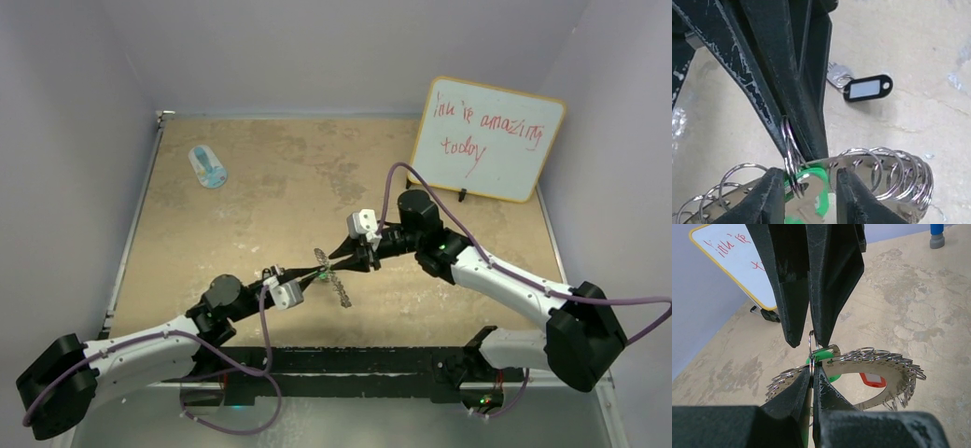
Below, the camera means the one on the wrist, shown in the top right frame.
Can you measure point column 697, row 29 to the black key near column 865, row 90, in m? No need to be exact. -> approx 0.24 metres
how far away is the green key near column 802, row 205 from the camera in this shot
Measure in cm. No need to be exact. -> Depth: 17 centimetres.
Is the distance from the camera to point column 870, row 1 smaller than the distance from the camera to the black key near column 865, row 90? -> no
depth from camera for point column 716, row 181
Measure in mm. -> 336 millimetres.
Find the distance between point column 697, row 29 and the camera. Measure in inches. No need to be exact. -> About 6 inches from the camera.
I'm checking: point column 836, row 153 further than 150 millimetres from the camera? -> yes
